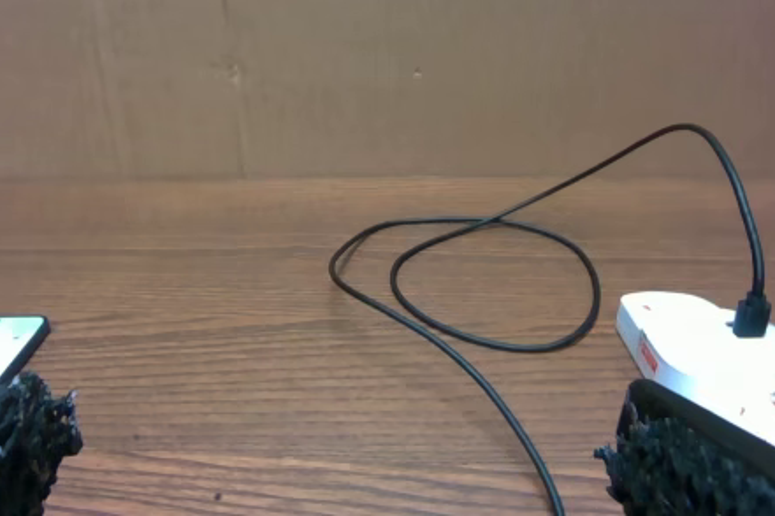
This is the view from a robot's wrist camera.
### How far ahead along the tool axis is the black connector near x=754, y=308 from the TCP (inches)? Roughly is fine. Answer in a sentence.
Along the tool axis, the black connector near x=754, y=308 sits beyond the tool tip by 7in.

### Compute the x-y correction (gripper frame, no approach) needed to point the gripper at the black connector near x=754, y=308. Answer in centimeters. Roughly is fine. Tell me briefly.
The gripper should go 21cm right and 10cm down.

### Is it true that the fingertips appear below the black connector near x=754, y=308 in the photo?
Yes.

